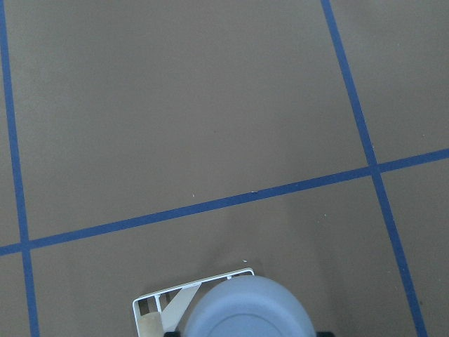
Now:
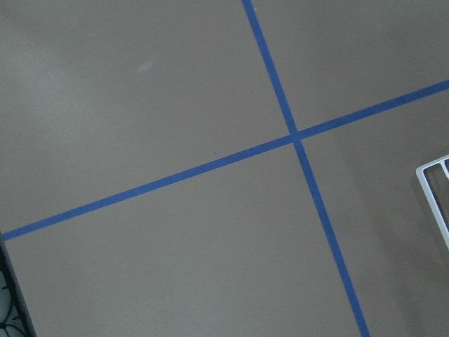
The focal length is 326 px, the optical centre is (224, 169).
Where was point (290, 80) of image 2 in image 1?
[33, 185]
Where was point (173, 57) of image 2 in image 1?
out of view
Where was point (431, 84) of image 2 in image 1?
[168, 209]
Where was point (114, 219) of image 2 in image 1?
out of view
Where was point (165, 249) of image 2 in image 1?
out of view
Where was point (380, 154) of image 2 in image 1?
[107, 277]
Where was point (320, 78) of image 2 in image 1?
[62, 187]
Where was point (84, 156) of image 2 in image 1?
out of view
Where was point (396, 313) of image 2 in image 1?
out of view
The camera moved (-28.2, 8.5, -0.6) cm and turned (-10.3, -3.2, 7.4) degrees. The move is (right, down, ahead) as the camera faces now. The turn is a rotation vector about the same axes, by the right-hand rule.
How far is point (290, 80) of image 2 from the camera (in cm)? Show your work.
Same point in image 1: (33, 185)
Lens distortion: small
Corrected for the turn = (33, 185) rotated by (10.3, 3.2, -7.4) degrees = (56, 149)
Parallax in x = 56 - 290 = -234 px
Pixels from centre = 56 - 224 = -168 px
Depth = (focal length * move right - pixels from centre * move ahead) / parallax = (326 * (-28.2) - (-168) * (-0.6)) / (-234) = (-9193.2 - 100.8) / (-234) = -9294 / (-234) = 39.7 cm
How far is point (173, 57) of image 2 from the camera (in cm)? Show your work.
Same point in image 1: out of view, so can't triangulate
Depth ~ 41.0 cm
